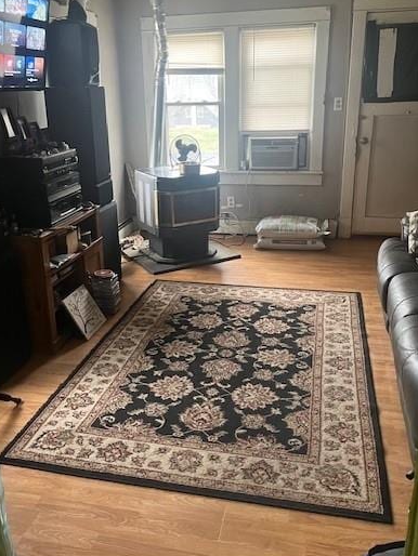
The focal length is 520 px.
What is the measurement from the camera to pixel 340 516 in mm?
1826

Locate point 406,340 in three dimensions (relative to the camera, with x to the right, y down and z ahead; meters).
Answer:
(0.78, 0.24, 2.11)

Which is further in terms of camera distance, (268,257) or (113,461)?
(268,257)

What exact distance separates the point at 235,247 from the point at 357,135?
4.74 feet

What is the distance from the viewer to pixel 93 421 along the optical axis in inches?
92.1

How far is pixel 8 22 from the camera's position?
267 centimetres

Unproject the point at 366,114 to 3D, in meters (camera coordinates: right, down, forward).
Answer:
(1.36, -1.42, 4.50)

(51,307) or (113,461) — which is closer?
(113,461)

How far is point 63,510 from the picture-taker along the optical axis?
186 cm

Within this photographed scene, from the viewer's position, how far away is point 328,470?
2.04 m

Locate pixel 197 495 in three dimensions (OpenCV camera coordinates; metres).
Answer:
(-0.04, 0.78, 1.92)

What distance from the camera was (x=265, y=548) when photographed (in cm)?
171

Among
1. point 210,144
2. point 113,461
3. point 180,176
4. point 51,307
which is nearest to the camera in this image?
point 113,461

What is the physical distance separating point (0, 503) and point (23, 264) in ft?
8.27

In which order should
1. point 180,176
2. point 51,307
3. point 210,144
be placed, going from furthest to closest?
point 210,144 > point 180,176 > point 51,307

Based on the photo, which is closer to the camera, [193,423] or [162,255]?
[193,423]

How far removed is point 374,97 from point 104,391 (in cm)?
338

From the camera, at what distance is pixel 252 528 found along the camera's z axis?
178cm

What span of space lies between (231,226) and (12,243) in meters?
2.62

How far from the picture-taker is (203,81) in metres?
4.70

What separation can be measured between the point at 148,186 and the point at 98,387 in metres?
2.04

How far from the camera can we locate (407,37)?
4.21m

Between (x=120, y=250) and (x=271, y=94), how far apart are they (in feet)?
6.33
